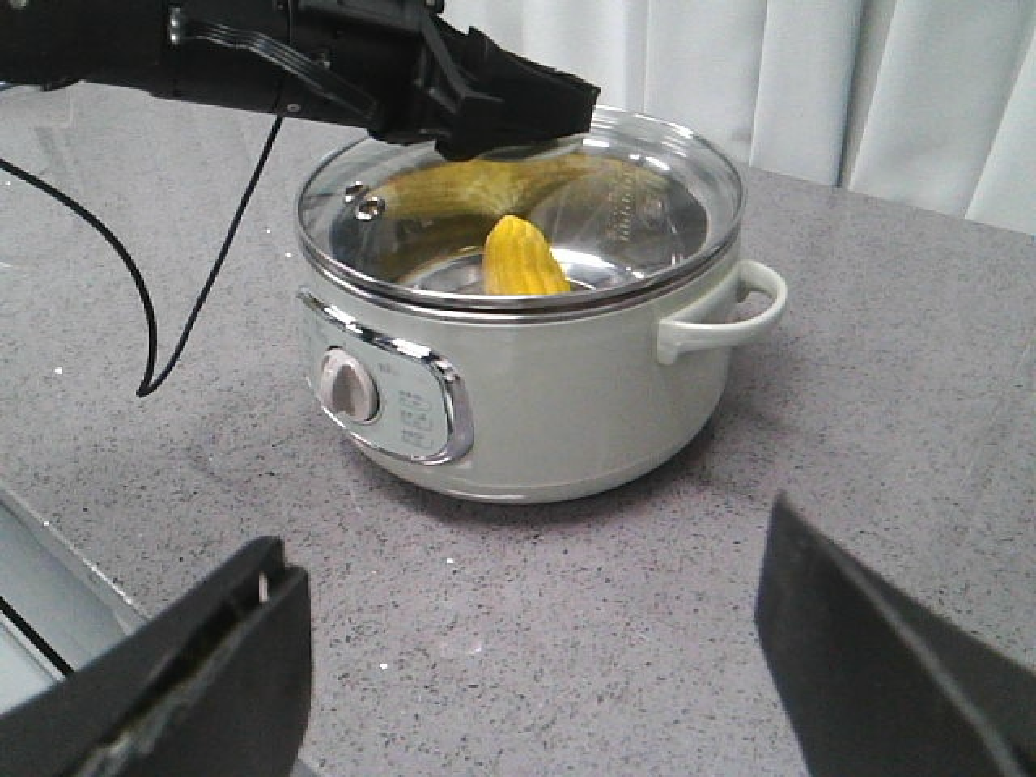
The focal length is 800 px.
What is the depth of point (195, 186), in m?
0.77
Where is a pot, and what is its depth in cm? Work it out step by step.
Location: (491, 397)
Opposite edges: (305, 341), (779, 276)
Size in the image = √((779 - 305)² + (341 - 276)²) = 478 px
Real size ≈ 23.5 cm
Distance from the camera = focal length · real size / size in the image = 800 · 23.5 / 478 = 39.3 cm
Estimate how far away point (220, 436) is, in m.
0.49
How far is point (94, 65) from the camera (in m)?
0.29
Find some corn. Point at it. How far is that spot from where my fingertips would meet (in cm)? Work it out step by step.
Where the fingertips would meet: pixel (533, 588), depth ≈ 11.7 cm
Corn: pixel (520, 266), depth ≈ 45.1 cm
Forward = object depth - fingertip depth = 45.1 - 11.7 = 33.4 cm
Right of the fingertips ≈ 0.1 cm
Down from the fingertips ≈ -9.0 cm
Total distance = √(forward² + right² + down²) = √(33.4² + 0.1² + (-9.0)²) = 34.6 cm
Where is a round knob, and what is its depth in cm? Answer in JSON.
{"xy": [347, 392], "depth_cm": 38.7}
